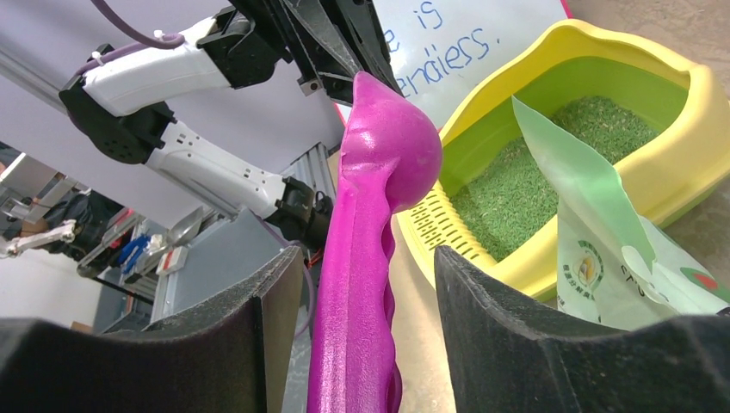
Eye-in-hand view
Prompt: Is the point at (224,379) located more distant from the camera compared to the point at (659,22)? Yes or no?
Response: no

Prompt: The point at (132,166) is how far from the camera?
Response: approximately 36.1 in

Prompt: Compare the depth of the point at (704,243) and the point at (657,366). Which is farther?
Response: the point at (704,243)

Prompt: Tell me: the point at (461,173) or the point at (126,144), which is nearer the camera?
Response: the point at (126,144)

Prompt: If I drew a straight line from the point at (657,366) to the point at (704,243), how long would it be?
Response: approximately 19.0 in

